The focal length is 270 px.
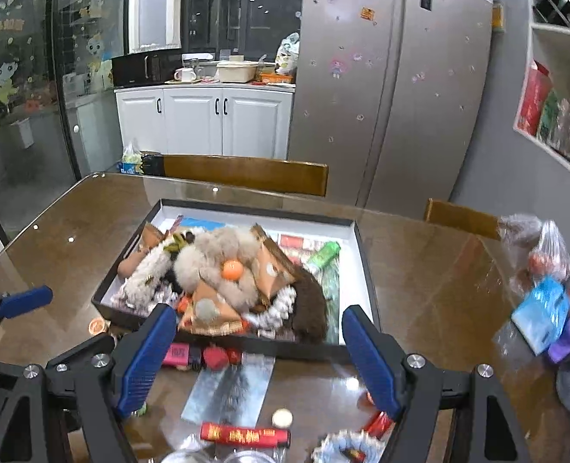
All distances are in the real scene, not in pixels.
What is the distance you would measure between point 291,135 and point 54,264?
110.9 centimetres

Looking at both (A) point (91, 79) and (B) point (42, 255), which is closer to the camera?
(B) point (42, 255)

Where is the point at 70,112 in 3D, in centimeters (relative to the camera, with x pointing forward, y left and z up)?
(128.8, 151.3, 87.6)

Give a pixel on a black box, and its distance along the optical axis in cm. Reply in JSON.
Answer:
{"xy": [364, 264], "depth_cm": 33.6}

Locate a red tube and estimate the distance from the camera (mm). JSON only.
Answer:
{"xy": [245, 436], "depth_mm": 177}

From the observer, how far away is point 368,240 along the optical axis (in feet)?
1.42

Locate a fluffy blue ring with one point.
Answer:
[349,460]

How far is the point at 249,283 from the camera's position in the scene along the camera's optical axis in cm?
25.5

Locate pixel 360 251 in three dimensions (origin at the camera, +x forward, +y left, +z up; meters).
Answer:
(0.359, -0.106, -0.027)

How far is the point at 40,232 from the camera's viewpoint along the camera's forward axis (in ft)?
1.13

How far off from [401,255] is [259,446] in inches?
13.85

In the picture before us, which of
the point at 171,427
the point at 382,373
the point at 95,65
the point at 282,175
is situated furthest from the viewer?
the point at 95,65

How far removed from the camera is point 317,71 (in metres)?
0.99

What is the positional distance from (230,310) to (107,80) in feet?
7.29

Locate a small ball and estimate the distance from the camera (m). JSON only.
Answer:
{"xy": [282, 417], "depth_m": 0.201}

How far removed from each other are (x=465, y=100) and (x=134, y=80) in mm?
2012

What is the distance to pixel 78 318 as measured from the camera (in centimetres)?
24.4

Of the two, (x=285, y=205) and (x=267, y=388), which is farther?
(x=285, y=205)

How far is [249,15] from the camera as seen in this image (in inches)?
58.41

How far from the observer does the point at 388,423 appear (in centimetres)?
19.7

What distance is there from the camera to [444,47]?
2.587 feet
